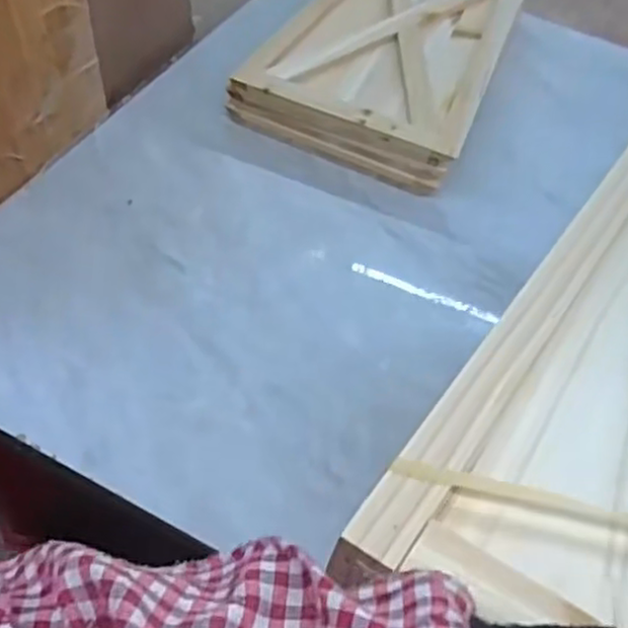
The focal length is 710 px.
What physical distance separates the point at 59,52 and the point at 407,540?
0.570 m

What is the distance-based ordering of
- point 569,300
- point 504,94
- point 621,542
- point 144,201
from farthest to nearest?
point 504,94, point 144,201, point 569,300, point 621,542

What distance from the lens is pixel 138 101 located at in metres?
0.752

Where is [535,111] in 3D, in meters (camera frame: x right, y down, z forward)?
(0.253, -0.231, 0.802)

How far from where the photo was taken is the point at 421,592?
0.205 meters

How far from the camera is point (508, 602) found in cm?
23.7

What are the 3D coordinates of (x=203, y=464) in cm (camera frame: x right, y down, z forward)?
(-8.0, 10.9, 51.4)

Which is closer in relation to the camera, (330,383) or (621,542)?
(621,542)

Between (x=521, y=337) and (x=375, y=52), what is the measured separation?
537mm

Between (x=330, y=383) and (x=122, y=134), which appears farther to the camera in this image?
(x=122, y=134)

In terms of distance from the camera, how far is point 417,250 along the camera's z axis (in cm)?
65.3

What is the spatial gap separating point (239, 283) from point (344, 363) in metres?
0.121

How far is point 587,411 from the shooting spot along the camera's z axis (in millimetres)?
306

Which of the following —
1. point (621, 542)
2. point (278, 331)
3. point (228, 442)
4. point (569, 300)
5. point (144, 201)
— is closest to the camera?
point (621, 542)

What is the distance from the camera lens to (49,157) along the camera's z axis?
68.4 cm

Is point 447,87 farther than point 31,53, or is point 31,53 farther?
point 447,87

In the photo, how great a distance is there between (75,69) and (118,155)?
0.085m

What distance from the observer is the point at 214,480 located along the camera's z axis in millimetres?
507

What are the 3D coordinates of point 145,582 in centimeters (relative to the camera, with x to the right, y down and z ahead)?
(-5.0, 7.9, 21.0)

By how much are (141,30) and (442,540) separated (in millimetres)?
667

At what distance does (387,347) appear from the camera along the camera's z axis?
588 millimetres

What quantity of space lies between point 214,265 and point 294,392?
14.8 centimetres

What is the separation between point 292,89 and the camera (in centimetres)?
70.4
